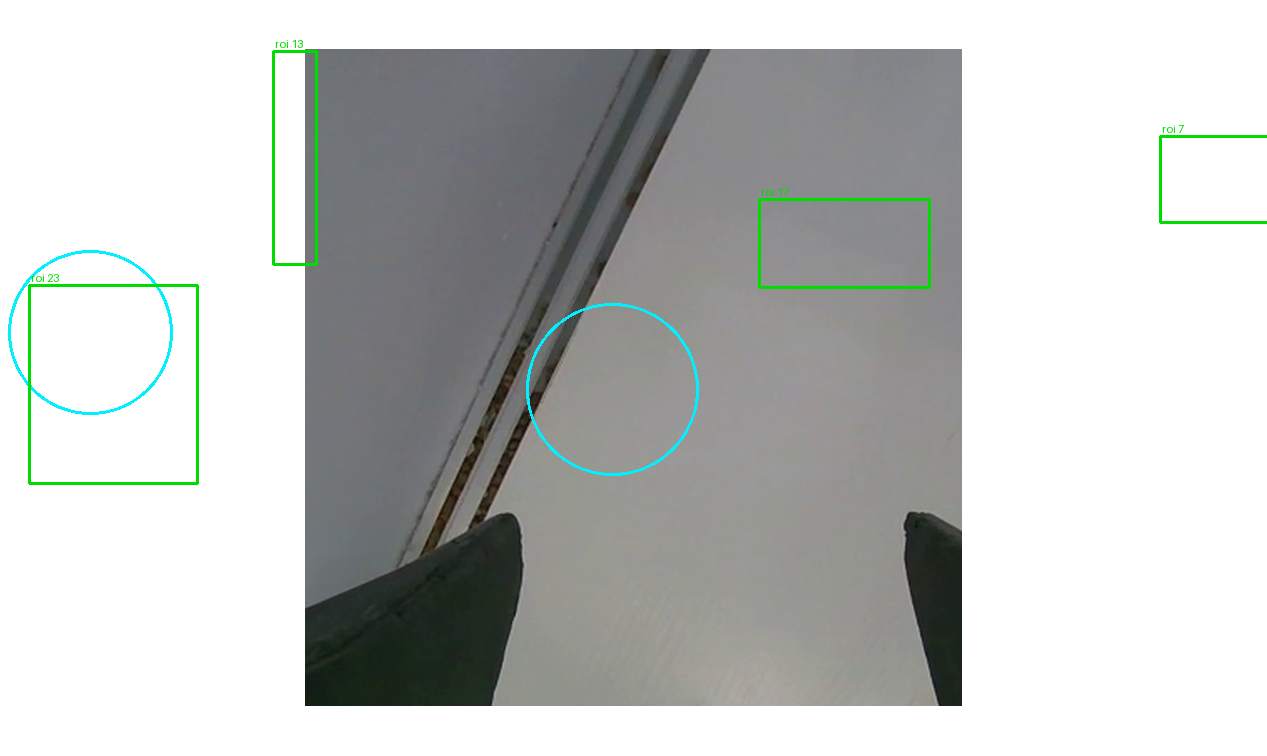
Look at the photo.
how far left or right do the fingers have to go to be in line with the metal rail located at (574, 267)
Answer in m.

0.075 m left

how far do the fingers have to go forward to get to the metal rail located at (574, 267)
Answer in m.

approx. 0.220 m

